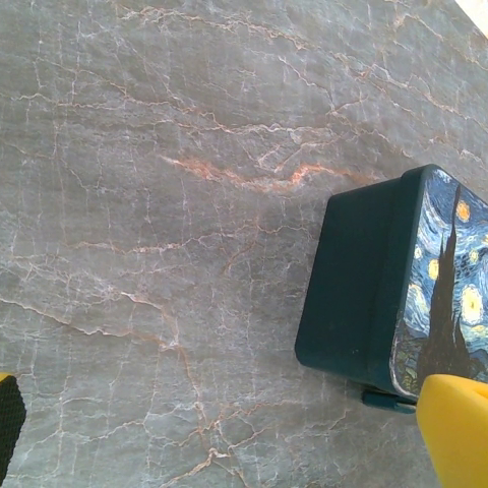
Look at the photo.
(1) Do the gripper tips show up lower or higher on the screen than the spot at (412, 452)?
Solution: higher
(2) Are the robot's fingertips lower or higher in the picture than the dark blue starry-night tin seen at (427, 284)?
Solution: lower
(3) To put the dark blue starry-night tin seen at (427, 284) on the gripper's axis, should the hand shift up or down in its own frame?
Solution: down
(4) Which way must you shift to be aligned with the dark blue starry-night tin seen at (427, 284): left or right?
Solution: right
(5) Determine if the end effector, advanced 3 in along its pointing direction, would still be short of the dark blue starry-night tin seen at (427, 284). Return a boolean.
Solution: true
